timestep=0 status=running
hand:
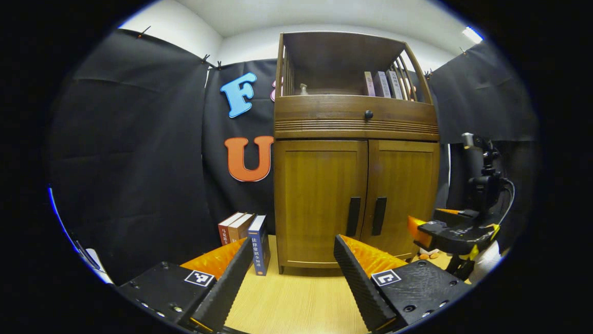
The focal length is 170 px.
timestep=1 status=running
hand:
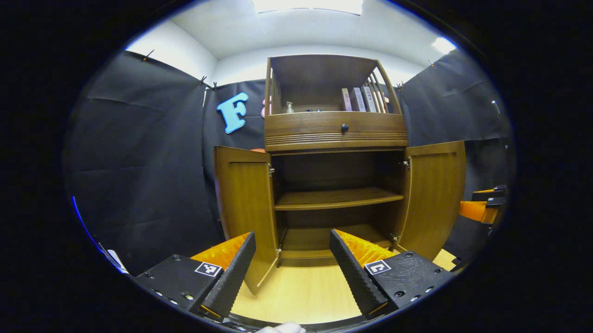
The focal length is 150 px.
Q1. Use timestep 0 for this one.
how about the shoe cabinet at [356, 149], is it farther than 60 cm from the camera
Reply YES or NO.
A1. NO

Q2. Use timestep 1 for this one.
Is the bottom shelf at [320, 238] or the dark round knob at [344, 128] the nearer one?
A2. That would be the dark round knob.

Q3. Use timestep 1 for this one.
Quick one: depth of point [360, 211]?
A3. I'd say 85.8 cm.

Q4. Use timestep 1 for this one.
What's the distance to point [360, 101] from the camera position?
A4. 65.3 cm from the camera.

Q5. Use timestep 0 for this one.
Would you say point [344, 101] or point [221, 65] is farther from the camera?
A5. Point [221, 65] is the more distant one.

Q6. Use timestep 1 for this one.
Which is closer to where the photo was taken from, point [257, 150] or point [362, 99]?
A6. It's point [362, 99].

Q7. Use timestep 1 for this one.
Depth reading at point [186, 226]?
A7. 69.2 cm, roughly.

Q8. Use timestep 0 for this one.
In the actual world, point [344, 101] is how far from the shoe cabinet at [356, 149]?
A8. roughly 16.7 cm

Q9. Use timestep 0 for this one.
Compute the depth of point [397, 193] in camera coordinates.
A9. Approximately 43.9 cm.

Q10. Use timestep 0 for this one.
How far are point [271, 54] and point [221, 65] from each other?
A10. 40.4 cm or so.

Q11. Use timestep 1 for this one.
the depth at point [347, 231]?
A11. The camera is 74.7 cm from point [347, 231].

